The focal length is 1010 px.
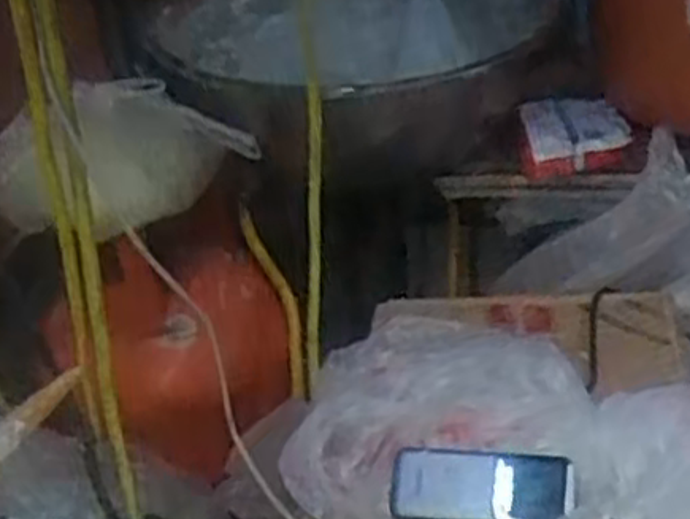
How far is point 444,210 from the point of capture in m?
1.28

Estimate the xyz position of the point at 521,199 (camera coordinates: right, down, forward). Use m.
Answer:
(0.195, -0.067, 1.112)

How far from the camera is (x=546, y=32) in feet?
3.45

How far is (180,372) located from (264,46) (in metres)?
0.39

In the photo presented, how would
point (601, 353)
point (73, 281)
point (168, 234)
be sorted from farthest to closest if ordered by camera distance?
point (168, 234) → point (601, 353) → point (73, 281)

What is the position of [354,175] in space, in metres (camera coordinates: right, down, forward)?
(0.010, -0.089, 1.069)

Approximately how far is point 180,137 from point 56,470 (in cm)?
33.4

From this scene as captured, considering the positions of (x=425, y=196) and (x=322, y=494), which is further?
(x=425, y=196)

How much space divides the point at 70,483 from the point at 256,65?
0.52 metres

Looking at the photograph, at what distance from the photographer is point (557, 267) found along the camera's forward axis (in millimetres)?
1042

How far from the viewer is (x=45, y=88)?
1.760 feet

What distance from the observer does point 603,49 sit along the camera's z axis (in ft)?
3.76

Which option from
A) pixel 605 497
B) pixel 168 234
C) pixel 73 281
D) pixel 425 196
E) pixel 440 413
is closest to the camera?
pixel 73 281

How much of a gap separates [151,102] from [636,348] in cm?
50.9

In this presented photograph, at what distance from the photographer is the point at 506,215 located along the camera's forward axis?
1120mm

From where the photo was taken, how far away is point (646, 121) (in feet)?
3.40

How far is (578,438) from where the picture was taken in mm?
734

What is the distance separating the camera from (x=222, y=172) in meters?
1.07

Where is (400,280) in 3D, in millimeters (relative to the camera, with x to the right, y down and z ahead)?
(77, 28, 1393)

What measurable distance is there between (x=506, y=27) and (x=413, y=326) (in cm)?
45.6

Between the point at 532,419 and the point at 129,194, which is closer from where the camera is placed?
the point at 532,419

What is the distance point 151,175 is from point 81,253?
1.379 ft
